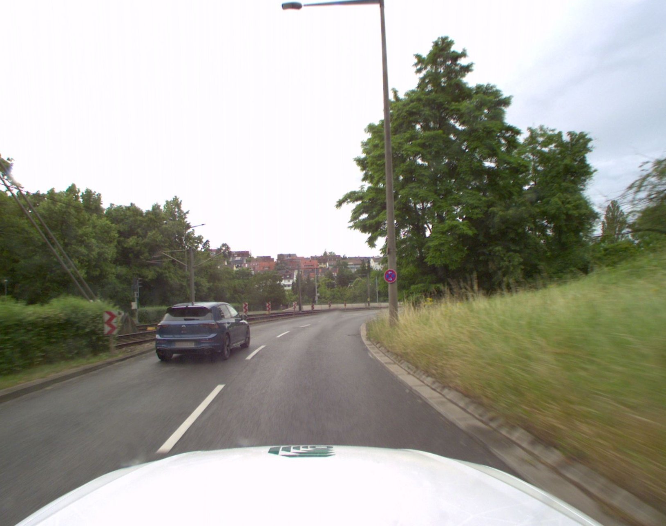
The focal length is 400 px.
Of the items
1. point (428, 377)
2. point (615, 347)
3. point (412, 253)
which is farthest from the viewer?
point (412, 253)

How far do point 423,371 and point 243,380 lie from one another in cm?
320

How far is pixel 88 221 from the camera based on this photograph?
3553 centimetres

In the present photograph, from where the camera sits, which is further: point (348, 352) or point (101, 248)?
point (101, 248)

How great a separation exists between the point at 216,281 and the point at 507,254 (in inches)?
1811

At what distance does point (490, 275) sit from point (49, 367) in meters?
22.9

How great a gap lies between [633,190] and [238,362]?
13.7 meters

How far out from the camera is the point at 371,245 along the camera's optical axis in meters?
26.1

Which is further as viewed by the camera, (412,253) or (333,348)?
(412,253)

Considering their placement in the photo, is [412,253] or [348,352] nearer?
[348,352]

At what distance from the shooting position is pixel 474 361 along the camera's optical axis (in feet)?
16.8

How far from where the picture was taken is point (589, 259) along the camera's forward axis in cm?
2381

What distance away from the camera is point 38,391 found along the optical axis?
6.04 metres

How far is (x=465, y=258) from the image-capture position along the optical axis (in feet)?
79.0

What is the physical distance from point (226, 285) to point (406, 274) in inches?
1500

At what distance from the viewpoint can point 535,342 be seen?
235 inches

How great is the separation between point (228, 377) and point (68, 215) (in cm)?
3306

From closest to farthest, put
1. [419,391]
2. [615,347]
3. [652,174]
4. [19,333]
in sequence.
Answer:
1. [615,347]
2. [419,391]
3. [19,333]
4. [652,174]

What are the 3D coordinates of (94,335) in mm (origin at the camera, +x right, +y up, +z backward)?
(-6351, -1904, -9828)

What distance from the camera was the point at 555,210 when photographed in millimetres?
23947

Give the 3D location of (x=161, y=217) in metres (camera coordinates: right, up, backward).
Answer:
(-20.45, 5.25, -45.54)

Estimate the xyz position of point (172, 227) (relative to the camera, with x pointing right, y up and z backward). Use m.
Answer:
(-20.72, 4.42, -49.37)

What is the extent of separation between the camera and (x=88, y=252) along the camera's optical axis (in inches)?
1288
